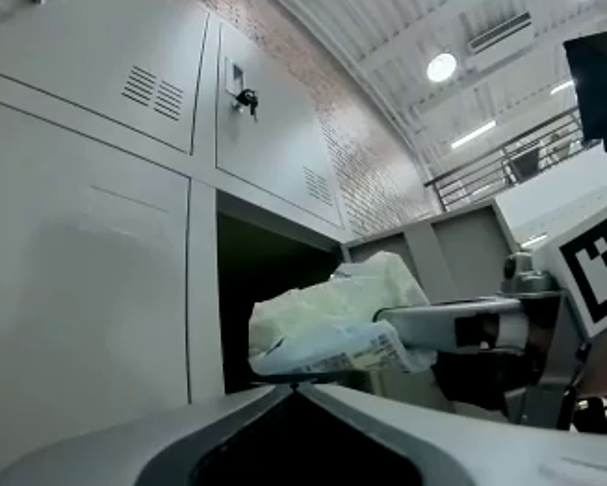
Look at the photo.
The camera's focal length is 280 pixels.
Operator: From the viewpoint of this shot, is the bag at pixel x=335, y=325 under 4 in away? Write 1 for yes and 0 for no.
Robot: 0
Operator: depth check: the spot at x=503, y=114 vs the spot at x=138, y=25, which is farther
Tell me briefly.
Robot: The spot at x=503, y=114 is deeper.
Operator: how much further back is the spot at x=323, y=299 compared to the spot at x=147, y=377
Give it in inches. Tell me briefly.
Robot: I'd say 2.7 in.
Operator: Who is nearer to the camera, the spot at x=440, y=56 or the spot at x=348, y=405? Tell me briefly.
Robot: I'd say the spot at x=348, y=405.
Operator: Length of the straight line joining the spot at x=138, y=25 and the bag at pixel x=335, y=325 (inches)? Tell me briefly.
Robot: They're about 16.8 in apart.
Operator: Let me check the distance from the spot at x=440, y=56 to the spot at x=422, y=117. Give it in inches. Tell me briefly.
Robot: The distance is about 47.7 in.
Operator: distance from camera to the spot at x=422, y=117 (inches)? Tell me briefly.
Robot: It's 194.3 in away.
Operator: The spot at x=503, y=114 is how far from the spot at x=147, y=377 (inches)? Tell me briefly.
Robot: That's roughly 264.4 in.
